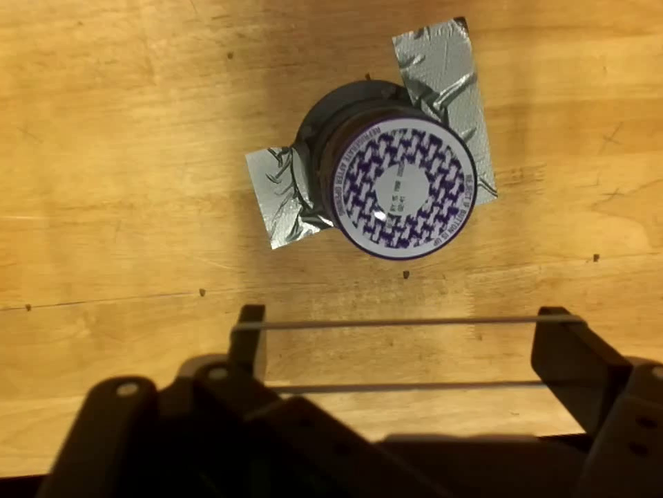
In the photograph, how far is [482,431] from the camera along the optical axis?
41.9 cm

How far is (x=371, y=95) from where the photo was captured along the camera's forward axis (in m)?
0.340

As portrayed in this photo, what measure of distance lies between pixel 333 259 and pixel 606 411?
257 mm

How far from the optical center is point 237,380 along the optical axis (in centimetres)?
11.2

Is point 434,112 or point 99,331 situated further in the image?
point 99,331

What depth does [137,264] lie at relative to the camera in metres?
0.369

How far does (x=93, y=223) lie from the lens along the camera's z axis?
35.9 centimetres

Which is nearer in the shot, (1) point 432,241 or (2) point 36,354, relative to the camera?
(1) point 432,241

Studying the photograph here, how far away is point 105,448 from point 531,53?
0.344 metres

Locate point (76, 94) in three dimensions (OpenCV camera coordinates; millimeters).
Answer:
(-172, -104, 334)

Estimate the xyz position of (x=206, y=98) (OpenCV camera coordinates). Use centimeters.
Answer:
(-8.5, -10.1, 33.8)

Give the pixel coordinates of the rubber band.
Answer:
(403, 322)

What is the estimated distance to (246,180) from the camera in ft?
1.164

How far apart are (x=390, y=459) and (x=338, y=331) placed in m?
0.313

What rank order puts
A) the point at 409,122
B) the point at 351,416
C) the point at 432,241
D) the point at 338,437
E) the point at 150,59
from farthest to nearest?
1. the point at 351,416
2. the point at 150,59
3. the point at 432,241
4. the point at 409,122
5. the point at 338,437

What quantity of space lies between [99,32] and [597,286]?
0.391 metres

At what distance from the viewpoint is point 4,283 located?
36.9 cm

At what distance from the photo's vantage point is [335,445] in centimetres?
8.5
